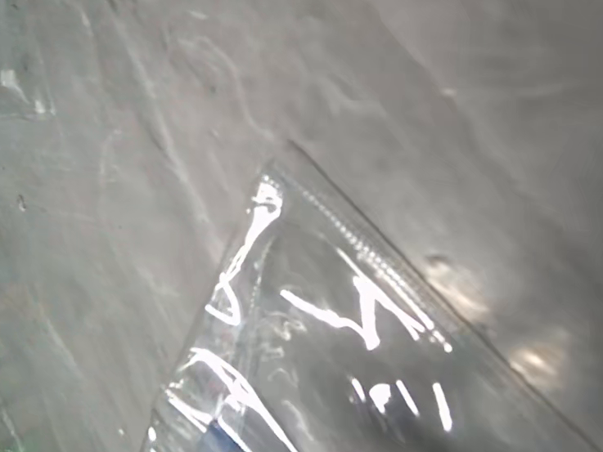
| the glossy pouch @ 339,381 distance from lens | 10.4 cm |
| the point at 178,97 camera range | 11.8 cm |
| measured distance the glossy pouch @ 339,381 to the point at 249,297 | 2.6 cm |
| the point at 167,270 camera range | 13.5 cm |
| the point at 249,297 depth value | 11.7 cm |
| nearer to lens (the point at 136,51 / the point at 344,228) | The point at 344,228 |
